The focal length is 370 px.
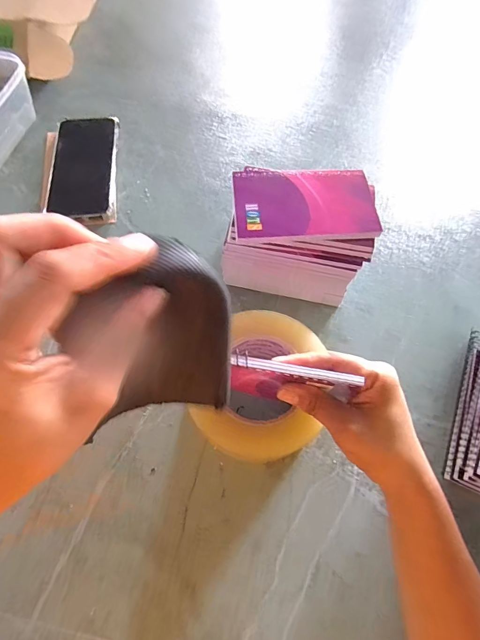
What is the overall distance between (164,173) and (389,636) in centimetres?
53.6

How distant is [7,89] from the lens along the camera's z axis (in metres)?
0.455

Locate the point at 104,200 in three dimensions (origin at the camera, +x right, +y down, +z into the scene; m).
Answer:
(-0.166, -0.146, 0.455)

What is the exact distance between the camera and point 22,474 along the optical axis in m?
0.149

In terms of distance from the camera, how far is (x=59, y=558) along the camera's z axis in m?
0.311

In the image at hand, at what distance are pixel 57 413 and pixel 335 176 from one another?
0.327 meters

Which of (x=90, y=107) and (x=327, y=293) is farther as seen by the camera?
(x=90, y=107)

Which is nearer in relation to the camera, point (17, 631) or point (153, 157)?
point (17, 631)

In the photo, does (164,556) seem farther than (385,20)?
No

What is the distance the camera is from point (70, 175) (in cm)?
47.3

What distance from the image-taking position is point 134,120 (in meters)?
0.537

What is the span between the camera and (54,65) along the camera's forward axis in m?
0.552

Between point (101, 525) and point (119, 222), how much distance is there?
330mm

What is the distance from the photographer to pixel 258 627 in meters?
0.293

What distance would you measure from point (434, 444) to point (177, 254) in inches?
12.40

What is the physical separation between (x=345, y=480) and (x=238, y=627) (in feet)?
0.473

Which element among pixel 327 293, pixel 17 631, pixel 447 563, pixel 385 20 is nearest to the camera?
pixel 447 563

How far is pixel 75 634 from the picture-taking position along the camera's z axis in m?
0.290

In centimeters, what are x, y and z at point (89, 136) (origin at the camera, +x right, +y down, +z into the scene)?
(-20.2, -24.6, 49.8)

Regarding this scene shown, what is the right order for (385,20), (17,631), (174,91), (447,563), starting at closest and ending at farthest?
1. (447,563)
2. (17,631)
3. (174,91)
4. (385,20)

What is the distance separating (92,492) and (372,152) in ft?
1.763

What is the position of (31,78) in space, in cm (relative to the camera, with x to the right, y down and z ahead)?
(-30.1, -34.7, 53.5)

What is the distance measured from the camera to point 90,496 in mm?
330
